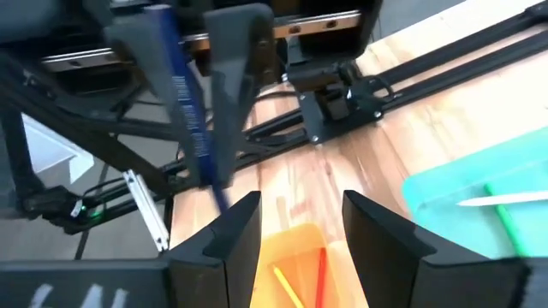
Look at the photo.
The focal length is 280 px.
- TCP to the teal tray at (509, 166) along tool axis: 22.2 cm.
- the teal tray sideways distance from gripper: 27.6 cm right.
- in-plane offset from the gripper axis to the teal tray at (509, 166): 27.6 cm right, 7.9 cm down.
